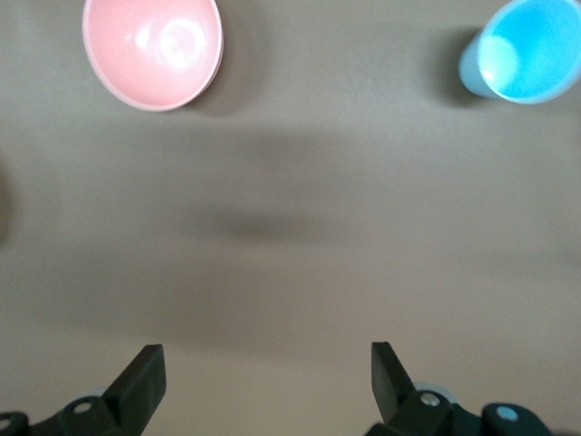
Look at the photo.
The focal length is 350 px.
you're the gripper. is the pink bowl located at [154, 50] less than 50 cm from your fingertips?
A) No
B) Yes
B)
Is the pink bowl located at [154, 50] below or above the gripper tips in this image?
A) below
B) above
B)
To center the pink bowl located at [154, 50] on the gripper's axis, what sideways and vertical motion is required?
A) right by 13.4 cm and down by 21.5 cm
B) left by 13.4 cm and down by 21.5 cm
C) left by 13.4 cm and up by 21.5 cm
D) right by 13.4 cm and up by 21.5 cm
C)
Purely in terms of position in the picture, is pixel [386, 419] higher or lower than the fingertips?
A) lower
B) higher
A)
